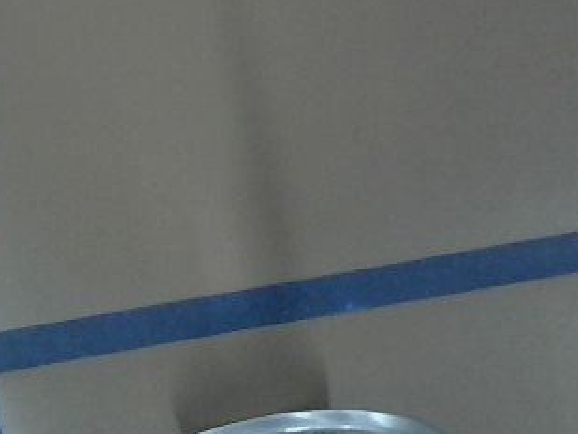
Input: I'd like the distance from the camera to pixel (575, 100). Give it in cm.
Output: 21.5 cm
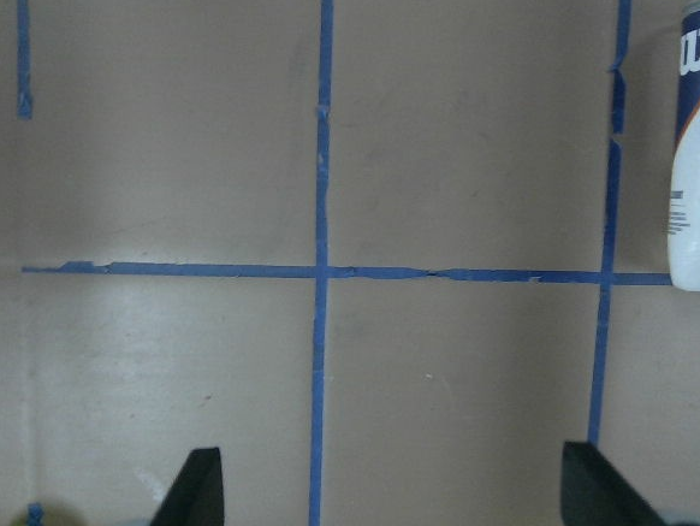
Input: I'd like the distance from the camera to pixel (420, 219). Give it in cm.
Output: 45.9 cm
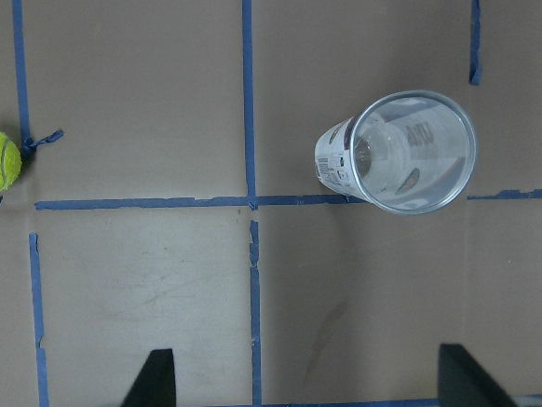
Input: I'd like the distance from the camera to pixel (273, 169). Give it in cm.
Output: 47.0 cm
